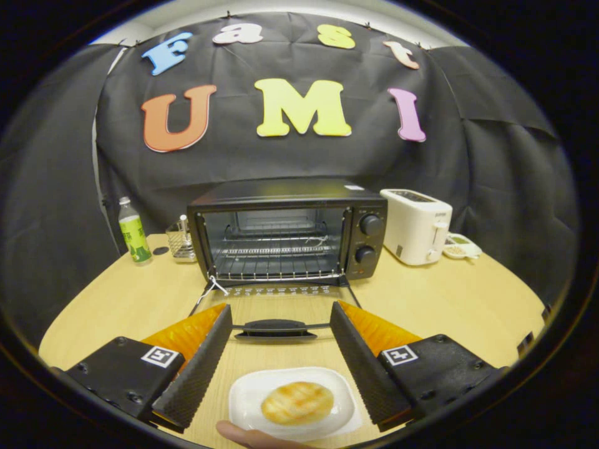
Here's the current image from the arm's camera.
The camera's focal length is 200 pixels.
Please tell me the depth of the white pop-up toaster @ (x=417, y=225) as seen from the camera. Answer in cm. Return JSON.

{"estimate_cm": 38.5}

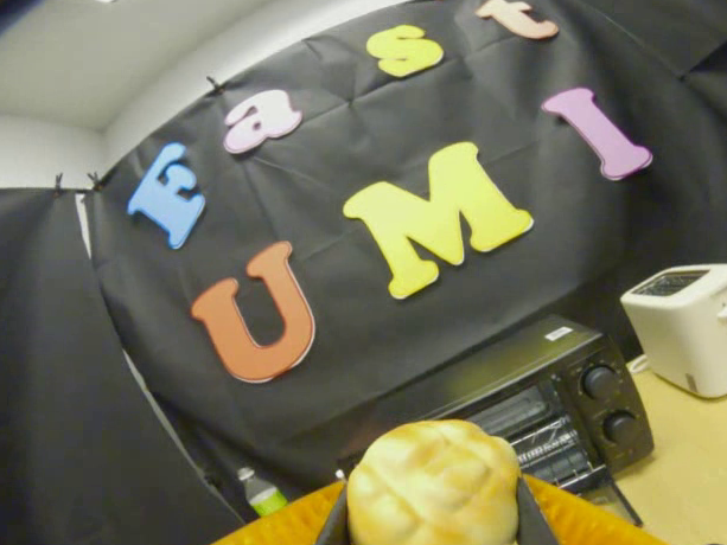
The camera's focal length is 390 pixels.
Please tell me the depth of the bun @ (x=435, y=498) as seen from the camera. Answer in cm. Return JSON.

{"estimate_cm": 10.1}

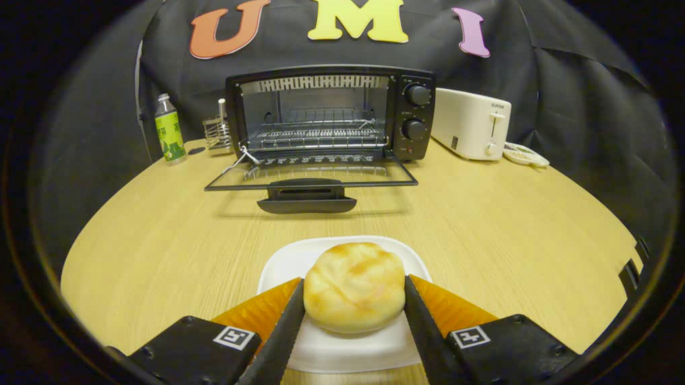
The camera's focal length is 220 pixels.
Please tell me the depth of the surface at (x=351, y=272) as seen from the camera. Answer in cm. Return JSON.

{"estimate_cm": 12.1}

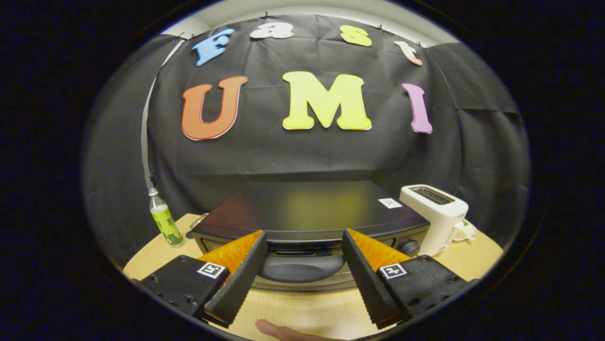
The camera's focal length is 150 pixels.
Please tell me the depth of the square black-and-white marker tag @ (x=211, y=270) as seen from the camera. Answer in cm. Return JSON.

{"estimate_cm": 6.1}

